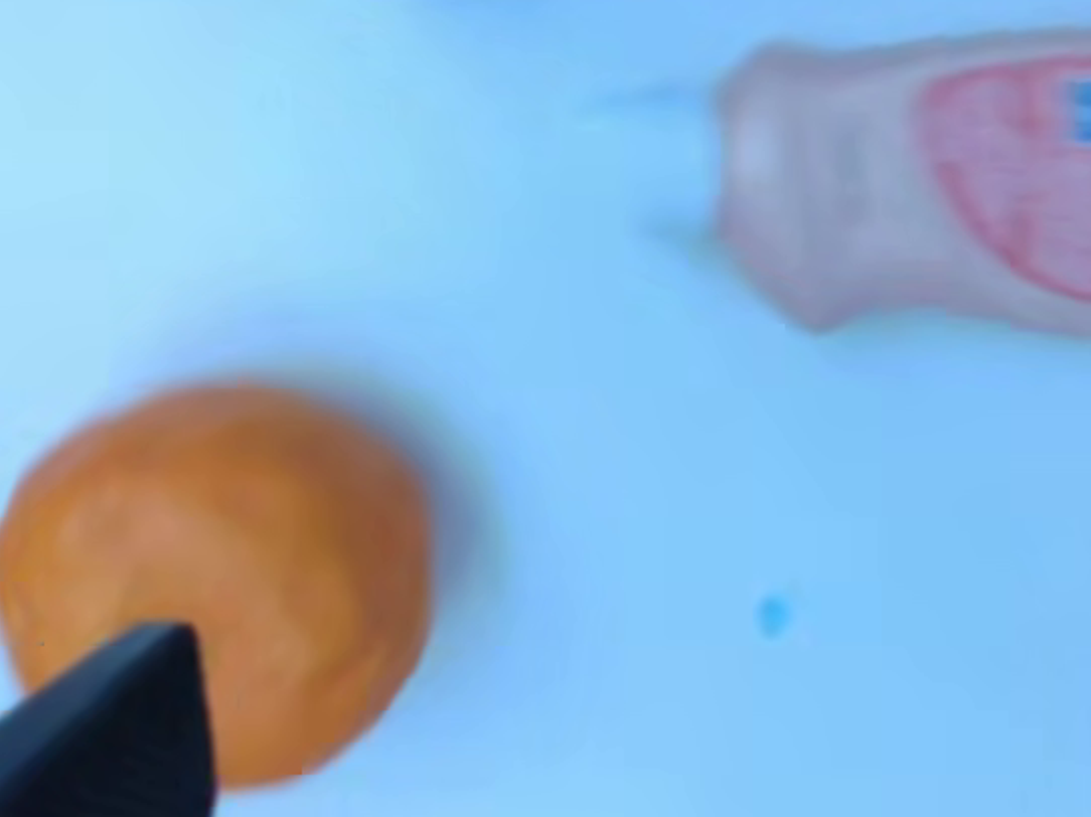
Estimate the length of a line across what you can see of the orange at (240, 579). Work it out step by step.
Physical size ≈ 7.0 cm
Edge pixels: (28, 474), (413, 666)
Size in pixels = √((413 - 28)² + (666 - 474)²) = 430 px
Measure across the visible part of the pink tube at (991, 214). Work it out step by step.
Physical size ≈ 4.8 cm
Edge pixels: (991, 37), (991, 316)
Size in pixels = 316 - 37 = 279 px
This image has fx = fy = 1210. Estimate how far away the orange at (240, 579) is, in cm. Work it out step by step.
Distance = focal length × physical size / size in pixels = 1210 × 7.0 / 430 = 19.7 cm
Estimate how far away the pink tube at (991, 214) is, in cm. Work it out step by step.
Distance = focal length × physical size / size in pixels = 1210 × 4.8 / 279 = 20.8 cm
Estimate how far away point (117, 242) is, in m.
0.233
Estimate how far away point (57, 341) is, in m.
0.235
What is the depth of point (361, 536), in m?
0.202
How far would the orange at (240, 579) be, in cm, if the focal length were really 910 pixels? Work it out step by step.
Distance = focal length × physical size / size in pixels = 910 × 7.0 / 430 = 14.8 cm
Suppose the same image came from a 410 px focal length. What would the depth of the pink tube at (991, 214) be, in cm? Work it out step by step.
Distance = focal length × physical size / size in pixels = 410 × 4.8 / 279 = 7.1 cm
